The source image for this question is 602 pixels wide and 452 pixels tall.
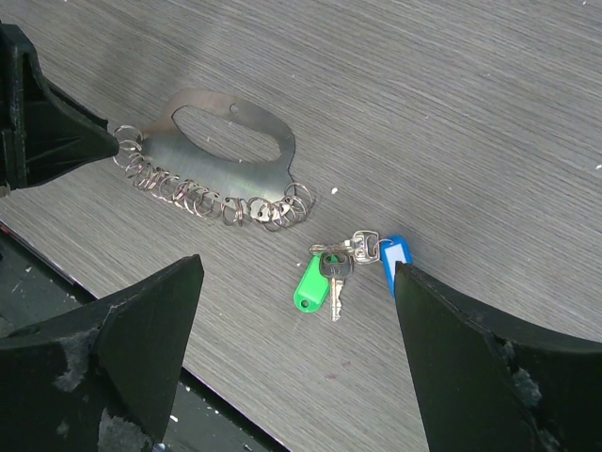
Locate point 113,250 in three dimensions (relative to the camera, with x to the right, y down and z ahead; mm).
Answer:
(-166, 21, 322)

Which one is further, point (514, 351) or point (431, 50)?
point (431, 50)

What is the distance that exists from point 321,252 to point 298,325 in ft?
0.192

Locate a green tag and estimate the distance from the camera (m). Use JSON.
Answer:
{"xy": [310, 283], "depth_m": 0.274}

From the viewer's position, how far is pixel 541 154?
0.241 m

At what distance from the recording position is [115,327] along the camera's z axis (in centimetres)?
8.3

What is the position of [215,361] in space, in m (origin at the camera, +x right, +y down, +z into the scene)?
(-0.070, 0.110, 0.297)

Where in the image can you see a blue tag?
[394,257]

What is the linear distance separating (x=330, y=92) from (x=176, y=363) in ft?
0.725

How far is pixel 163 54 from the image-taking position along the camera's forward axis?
0.312 meters

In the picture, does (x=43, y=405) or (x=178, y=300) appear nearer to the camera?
(x=43, y=405)

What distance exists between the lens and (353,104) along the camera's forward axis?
272mm

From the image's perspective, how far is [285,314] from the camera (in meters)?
0.283

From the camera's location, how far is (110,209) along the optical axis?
1.062 feet

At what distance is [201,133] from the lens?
302mm

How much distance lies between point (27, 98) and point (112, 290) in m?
0.173

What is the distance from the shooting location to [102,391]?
7.8 cm

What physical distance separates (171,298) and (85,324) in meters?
0.038

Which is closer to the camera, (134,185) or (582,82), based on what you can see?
(582,82)
